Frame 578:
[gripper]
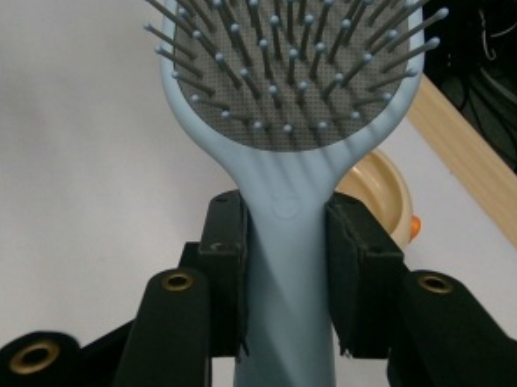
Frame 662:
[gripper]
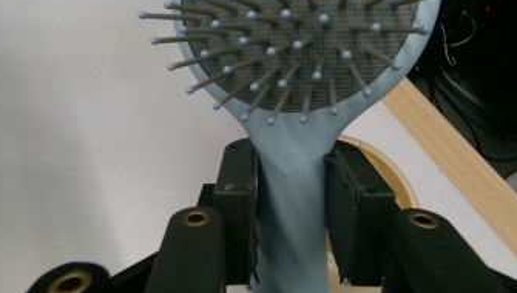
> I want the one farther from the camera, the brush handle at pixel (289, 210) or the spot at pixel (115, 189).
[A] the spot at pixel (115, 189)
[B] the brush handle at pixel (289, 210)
A
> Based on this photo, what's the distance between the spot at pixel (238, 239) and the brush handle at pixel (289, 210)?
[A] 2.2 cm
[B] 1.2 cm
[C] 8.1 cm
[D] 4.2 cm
A
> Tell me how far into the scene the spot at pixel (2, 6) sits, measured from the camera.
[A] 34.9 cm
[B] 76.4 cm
A
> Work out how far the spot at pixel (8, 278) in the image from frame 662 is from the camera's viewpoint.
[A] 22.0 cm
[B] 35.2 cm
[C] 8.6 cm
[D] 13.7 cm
A
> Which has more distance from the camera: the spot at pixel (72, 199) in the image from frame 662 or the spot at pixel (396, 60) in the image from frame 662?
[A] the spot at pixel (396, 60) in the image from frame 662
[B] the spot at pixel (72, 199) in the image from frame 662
B
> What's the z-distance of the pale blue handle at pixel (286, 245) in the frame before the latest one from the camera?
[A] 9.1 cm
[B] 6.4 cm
A
